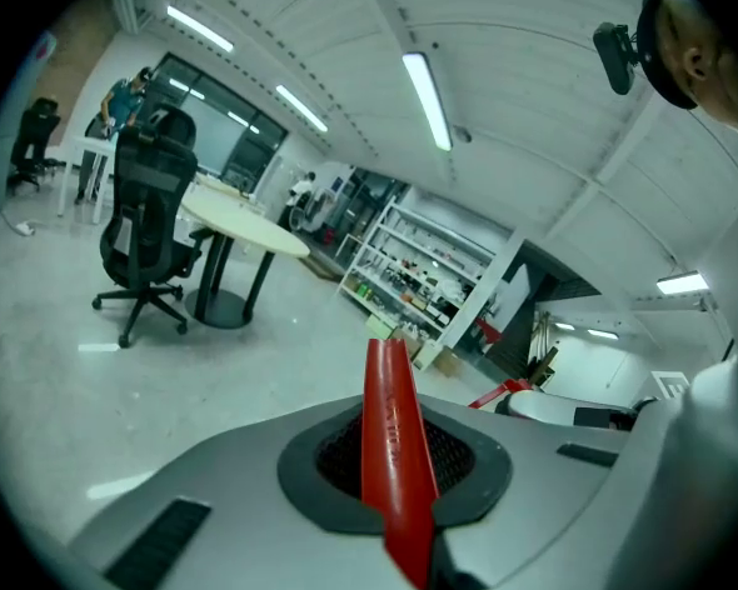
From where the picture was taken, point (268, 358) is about 1.3 metres away.
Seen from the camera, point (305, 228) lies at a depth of 5.8 metres.
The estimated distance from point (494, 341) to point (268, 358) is 4.0 metres.
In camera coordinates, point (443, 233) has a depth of 2.8 metres.
